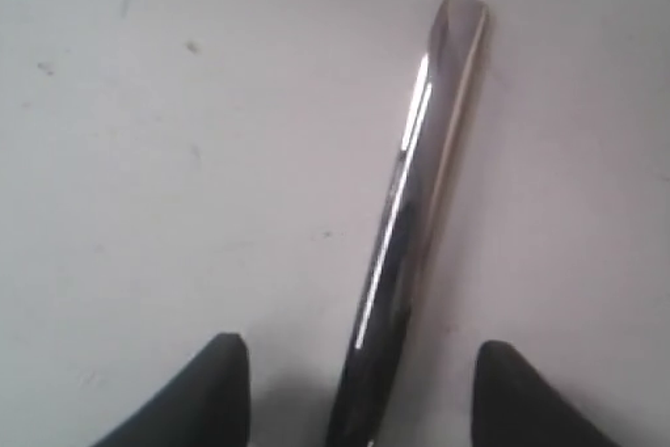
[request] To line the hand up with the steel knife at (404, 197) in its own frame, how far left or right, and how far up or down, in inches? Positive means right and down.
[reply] (0.3, -1.4)
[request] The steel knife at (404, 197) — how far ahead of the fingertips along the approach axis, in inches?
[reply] 1.2
